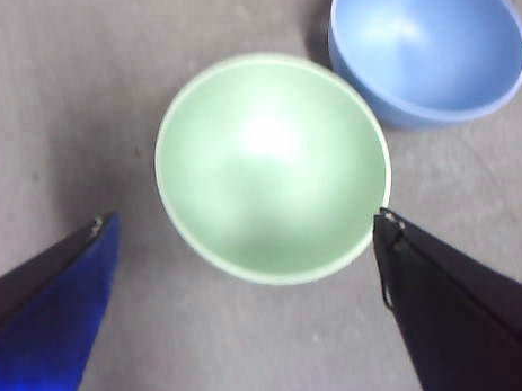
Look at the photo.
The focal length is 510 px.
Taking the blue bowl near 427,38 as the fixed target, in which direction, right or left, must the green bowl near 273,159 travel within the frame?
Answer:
right
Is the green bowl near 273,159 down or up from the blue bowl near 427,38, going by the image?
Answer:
down
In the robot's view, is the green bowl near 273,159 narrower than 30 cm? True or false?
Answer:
true
